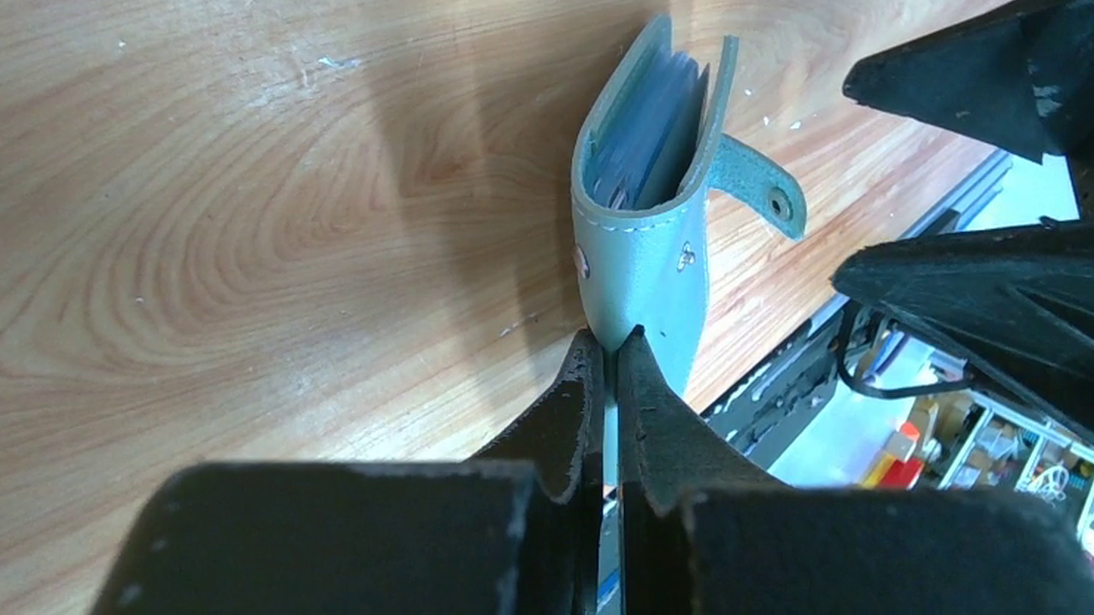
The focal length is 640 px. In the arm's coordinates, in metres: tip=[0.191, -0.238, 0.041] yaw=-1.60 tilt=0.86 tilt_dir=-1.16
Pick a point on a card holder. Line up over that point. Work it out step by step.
Card holder: at (640, 254)
Spot straight below the gripper: (514, 281)
Offset right in the picture ≈ -0.008 m (measured in the arm's xy plane; from this camera angle, the point appears right of the landing spot)
Offset up in the picture ≈ 0.033 m
Picture right, in the arm's axes = (cos(yaw), sin(yaw)) = (cos(-1.60), sin(-1.60)) = (-0.029, -1.000)
Picture up, in the arm's axes = (-sin(yaw), cos(yaw)) = (1.000, -0.029)
Move = offset right * picture right + offset up * picture up = -0.008 * (-0.029, -1.000) + 0.033 * (1.000, -0.029) = (0.033, 0.007) m
Target = tip + move = (0.191, -0.238) + (0.033, 0.007) = (0.224, -0.231) m
Length of the move = sqrt(0.033^2 + 0.007^2) = 0.034 m
Lined up before the move (within 0.02 m)? 0.034 >= 0.02, so no
